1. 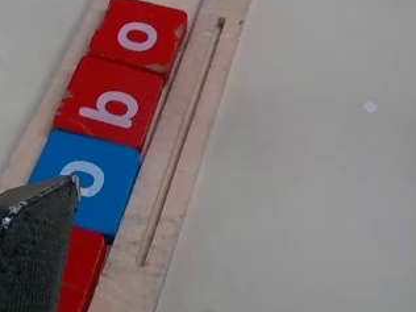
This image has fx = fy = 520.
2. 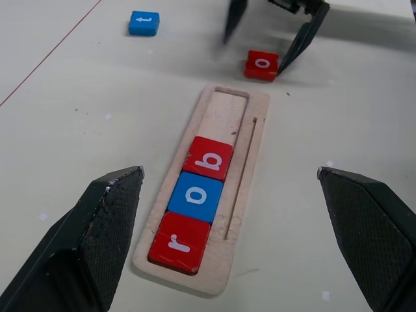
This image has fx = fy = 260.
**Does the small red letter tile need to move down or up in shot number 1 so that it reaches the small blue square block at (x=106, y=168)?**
Down

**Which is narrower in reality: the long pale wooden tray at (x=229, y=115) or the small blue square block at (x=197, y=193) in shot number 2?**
The small blue square block

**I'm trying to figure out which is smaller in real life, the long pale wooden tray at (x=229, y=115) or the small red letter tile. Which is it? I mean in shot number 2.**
The small red letter tile

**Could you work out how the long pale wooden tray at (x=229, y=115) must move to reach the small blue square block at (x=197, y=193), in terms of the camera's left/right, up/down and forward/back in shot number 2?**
Left: 25 millimetres / down: 61 millimetres / back: 44 millimetres

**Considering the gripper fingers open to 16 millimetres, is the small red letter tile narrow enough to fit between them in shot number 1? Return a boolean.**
False

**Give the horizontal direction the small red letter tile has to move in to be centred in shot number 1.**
Right

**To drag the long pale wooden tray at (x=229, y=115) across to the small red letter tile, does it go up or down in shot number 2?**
Down

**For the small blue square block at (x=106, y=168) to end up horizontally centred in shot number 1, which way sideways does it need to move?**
Right

